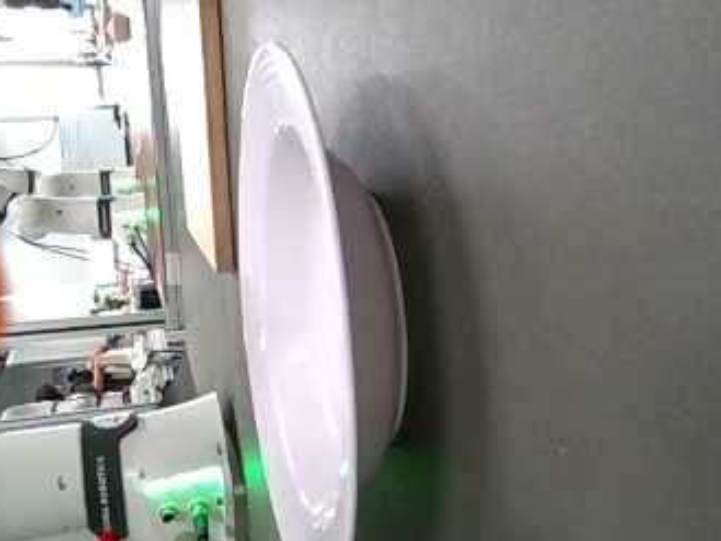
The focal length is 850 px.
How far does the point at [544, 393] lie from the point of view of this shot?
19.9cm
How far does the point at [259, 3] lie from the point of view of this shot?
53.6cm
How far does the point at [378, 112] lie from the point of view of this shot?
31.3cm
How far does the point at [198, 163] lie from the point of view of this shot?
85.3cm
